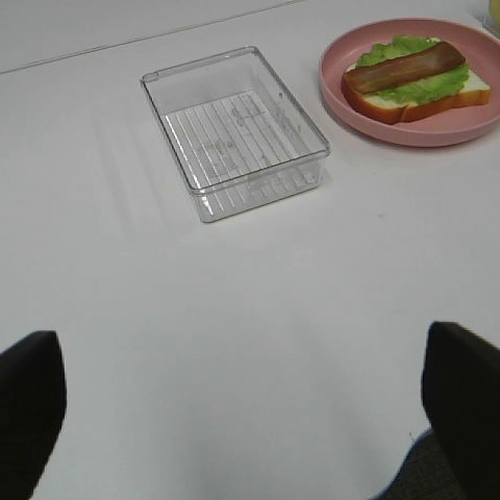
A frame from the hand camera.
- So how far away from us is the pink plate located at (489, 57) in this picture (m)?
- Roughly 0.575 m.
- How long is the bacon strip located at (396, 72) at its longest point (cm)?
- That's around 12.5 cm.
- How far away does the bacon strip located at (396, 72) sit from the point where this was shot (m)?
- Roughly 0.546 m.
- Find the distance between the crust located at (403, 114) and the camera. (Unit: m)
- 0.526 m or so.
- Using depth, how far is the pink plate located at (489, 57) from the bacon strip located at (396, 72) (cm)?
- It comes to 11.7 cm.
